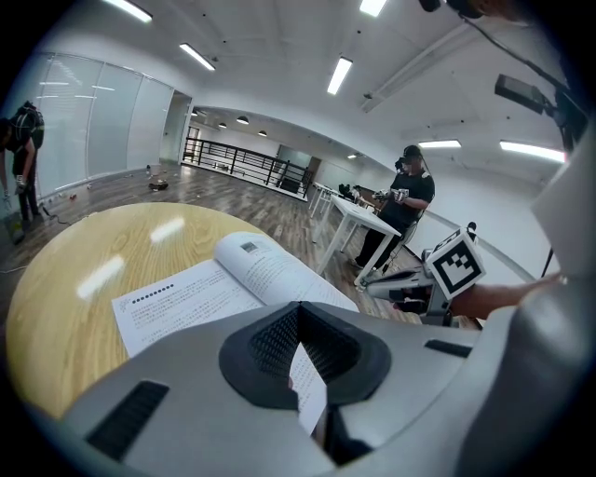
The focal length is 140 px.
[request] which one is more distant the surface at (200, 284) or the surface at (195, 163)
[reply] surface at (195, 163)
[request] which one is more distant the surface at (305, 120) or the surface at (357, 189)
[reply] surface at (357, 189)
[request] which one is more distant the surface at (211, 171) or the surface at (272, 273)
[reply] surface at (211, 171)
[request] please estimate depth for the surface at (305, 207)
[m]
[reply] 3.9
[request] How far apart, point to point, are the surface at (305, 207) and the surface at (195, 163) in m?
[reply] 4.2
